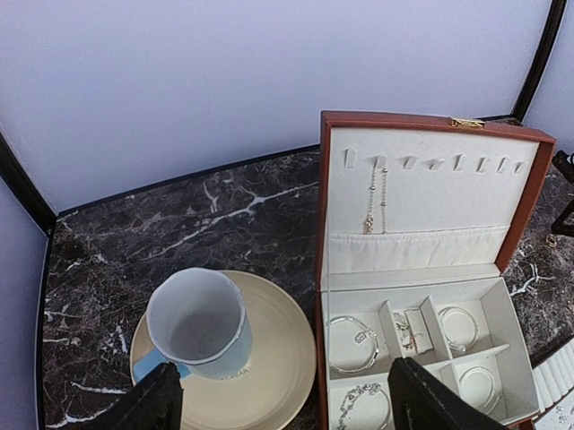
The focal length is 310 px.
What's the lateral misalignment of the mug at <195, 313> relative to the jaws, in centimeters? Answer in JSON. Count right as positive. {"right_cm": -8.4}
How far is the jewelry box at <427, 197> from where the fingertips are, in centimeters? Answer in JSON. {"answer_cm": 22.5}
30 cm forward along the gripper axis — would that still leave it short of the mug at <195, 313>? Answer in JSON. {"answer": false}
